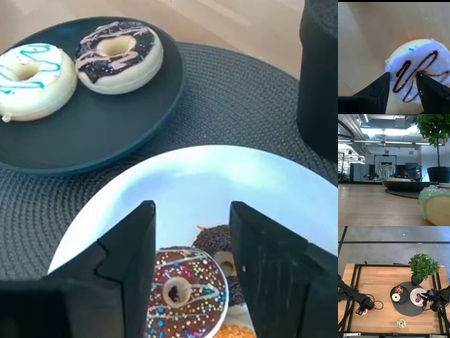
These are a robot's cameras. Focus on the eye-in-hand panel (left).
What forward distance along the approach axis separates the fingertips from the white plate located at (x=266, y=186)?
10.5 centimetres ahead.
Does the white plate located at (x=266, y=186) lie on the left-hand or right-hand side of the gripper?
Right!
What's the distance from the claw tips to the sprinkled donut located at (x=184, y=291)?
The gap is 6.5 centimetres.
